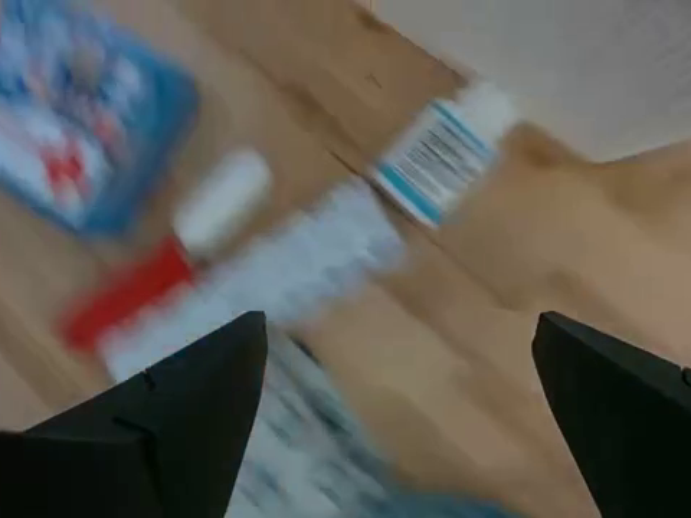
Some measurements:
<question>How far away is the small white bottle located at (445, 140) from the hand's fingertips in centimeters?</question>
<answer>21.7</answer>
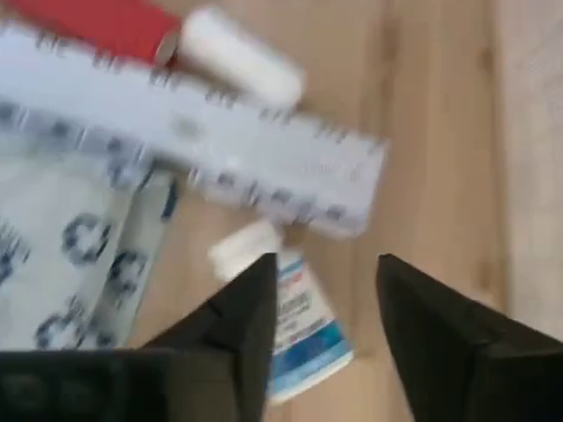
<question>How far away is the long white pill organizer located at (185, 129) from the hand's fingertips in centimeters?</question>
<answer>13.4</answer>
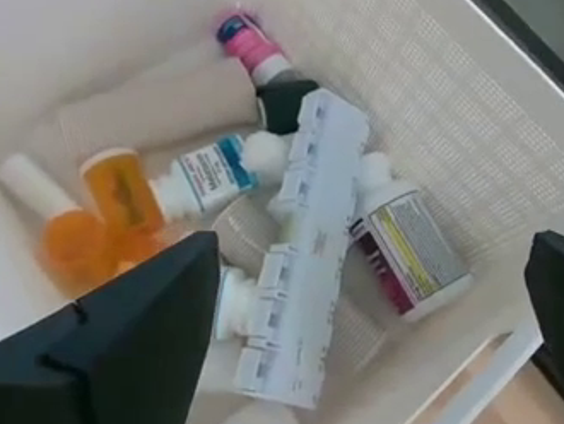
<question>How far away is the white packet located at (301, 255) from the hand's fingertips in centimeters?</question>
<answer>29.5</answer>
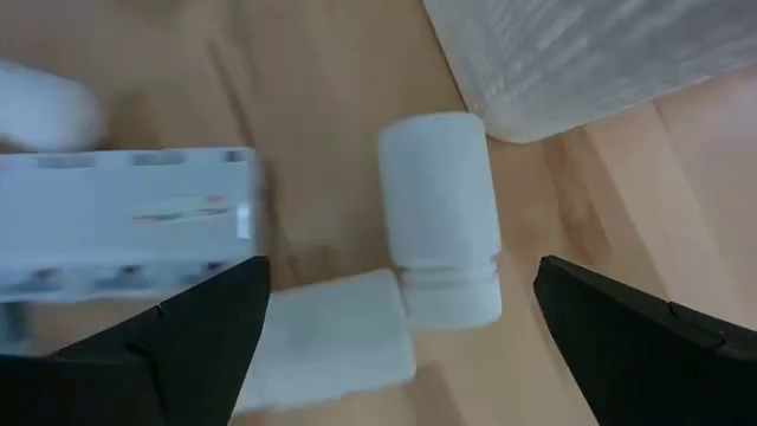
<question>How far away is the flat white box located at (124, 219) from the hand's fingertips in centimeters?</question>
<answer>10.5</answer>
